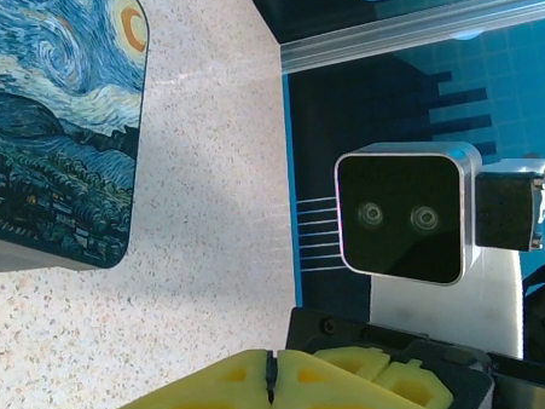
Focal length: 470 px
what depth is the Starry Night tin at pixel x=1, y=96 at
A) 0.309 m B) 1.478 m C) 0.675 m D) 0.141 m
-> D
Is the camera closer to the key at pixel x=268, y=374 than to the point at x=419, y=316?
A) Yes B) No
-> A
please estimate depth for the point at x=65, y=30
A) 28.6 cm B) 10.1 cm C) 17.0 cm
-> C
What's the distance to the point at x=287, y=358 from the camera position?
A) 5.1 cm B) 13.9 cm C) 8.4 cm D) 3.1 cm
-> C
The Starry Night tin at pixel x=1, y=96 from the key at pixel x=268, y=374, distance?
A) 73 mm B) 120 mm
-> B
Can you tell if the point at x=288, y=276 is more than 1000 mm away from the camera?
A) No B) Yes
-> A
